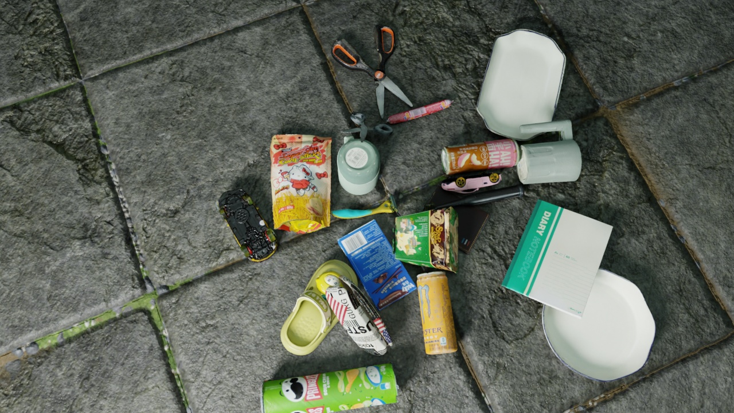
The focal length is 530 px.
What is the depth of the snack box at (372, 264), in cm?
101.1
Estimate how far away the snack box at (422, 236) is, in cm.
98.6
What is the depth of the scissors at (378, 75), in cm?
113.7
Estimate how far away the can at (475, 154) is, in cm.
106.3
